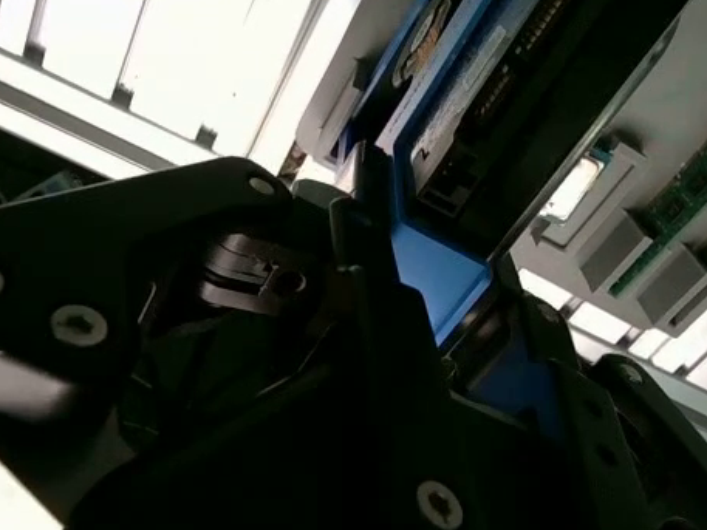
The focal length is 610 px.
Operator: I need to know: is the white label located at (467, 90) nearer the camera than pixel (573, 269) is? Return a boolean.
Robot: true
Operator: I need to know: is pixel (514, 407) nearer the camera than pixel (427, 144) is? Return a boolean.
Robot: true
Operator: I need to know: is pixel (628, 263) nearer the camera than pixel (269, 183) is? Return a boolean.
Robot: false
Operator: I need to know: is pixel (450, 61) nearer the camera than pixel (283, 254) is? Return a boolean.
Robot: false
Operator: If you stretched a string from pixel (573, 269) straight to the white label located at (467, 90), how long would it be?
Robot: 181 mm
